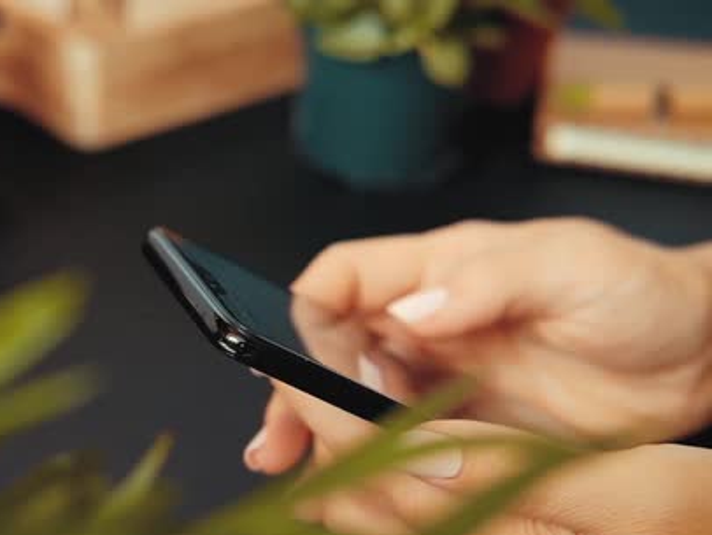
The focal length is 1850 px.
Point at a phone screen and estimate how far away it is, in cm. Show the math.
Location: (288, 318)
Edges: (174, 241), (388, 393)
Apparent size = sqrt((388 - 174)^2 + (393 - 241)^2) = 262 px
Actual size ≈ 9.0 cm
Distance = focal length * actual size / apparent size = 1850 * 9.0 / 262 = 63.5 cm
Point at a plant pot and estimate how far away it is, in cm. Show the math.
Location: (377, 121)
Edges: (300, 95), (458, 149)
Apparent size = sqrt((458 - 300)^2 + (149 - 95)^2) = 167 px
Actual size ≈ 7.6 cm
Distance = focal length * actual size / apparent size = 1850 * 7.6 / 167 = 84.2 cm
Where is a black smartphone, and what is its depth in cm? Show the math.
Location: (269, 325)
Edges: (144, 244), (397, 407)
Apparent size = sqrt((397 - 144)^2 + (407 - 244)^2) = 301 px
Actual size ≈ 9.8 cm
Distance = focal length * actual size / apparent size = 1850 * 9.8 / 301 = 60.2 cm
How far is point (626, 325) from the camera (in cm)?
70.1
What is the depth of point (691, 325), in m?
0.709
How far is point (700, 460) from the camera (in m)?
0.599
